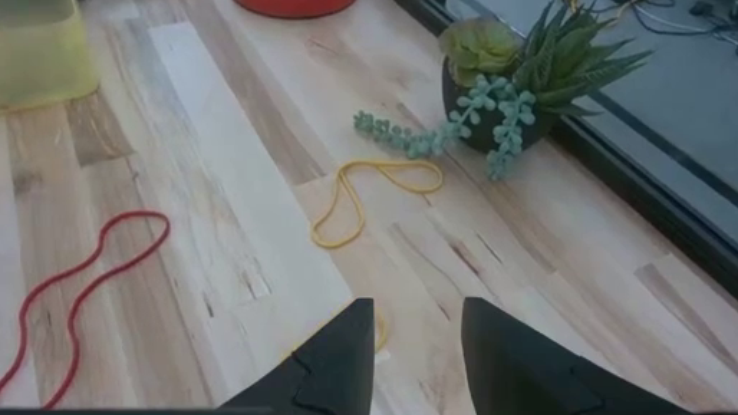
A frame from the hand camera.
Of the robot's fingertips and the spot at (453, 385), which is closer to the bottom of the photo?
the spot at (453, 385)
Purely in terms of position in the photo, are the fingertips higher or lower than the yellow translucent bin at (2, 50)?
lower
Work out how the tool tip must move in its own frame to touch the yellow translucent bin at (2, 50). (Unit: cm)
left: 28.4, up: 6.3 and forward: 26.8
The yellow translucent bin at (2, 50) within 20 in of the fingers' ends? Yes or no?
yes
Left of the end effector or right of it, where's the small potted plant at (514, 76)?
right
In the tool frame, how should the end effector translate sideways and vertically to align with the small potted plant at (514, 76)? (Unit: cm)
right: 8.4 and up: 4.5
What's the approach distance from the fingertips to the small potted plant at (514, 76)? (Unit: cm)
24.4
